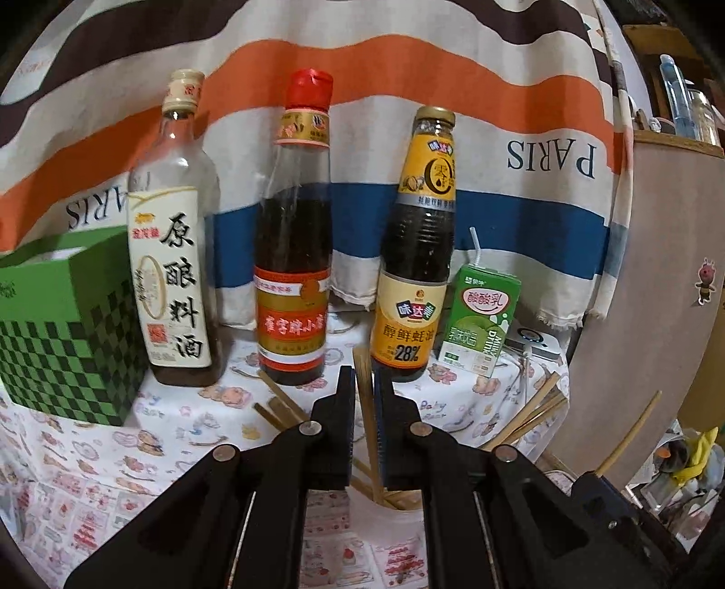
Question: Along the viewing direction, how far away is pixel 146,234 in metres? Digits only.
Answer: 0.147

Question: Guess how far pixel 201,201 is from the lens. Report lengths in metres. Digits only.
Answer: 0.162

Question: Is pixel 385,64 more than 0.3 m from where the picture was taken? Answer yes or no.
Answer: no

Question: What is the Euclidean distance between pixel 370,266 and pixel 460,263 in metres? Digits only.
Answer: 0.110

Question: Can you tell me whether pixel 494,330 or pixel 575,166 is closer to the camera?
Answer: pixel 575,166

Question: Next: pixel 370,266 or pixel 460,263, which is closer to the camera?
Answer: pixel 370,266

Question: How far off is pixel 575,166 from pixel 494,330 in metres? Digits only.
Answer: 0.184

